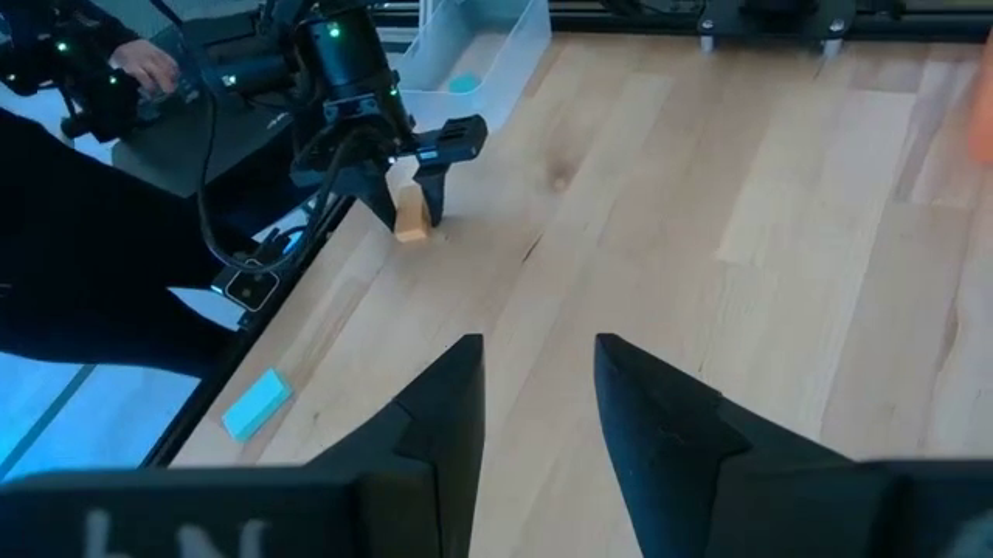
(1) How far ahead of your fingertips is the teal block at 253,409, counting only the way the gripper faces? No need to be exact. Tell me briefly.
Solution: 28 centimetres or so.
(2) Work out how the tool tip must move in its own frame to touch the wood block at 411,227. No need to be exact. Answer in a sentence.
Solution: The gripper should go 9 centimetres left, 7 centimetres down and 37 centimetres forward.
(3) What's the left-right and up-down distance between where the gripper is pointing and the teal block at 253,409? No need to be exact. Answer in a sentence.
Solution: Translate 22 centimetres left and 21 centimetres down.
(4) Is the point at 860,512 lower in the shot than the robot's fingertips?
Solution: Yes.
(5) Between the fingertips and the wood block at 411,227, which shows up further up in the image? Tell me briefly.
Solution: The wood block at 411,227 is further up in the image.
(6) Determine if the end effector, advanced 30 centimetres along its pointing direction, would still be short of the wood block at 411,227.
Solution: Yes.
